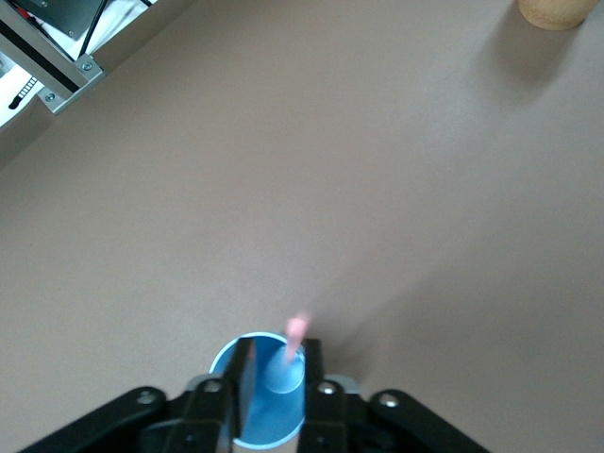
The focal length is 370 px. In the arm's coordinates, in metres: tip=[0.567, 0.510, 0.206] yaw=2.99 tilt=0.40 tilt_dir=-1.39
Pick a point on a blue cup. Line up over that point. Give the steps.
Blue cup: pixel (276, 410)
Where the gripper would land: (321, 340)
Gap right in the image ≈ -0.036 m
Gap up in the image ≈ -0.054 m
Image right, in the arm's axes = (cos(yaw), sin(yaw)) = (cos(2.99), sin(2.99)) = (-0.989, 0.151)
Image up, in the arm's axes = (-sin(yaw), cos(yaw)) = (-0.151, -0.989)
Move = gap right × image right + gap up × image up = -0.036 × (-0.989, 0.151) + (-0.054) × (-0.151, -0.989) = (0.044, 0.048) m
New position = tip + move = (0.567, 0.510) + (0.044, 0.048) = (0.611, 0.558) m
Length of the move = √(0.044² + 0.048²) = 0.065 m
Lined up before the move (within 0.02 m)? 0.065 ≥ 0.02, so no
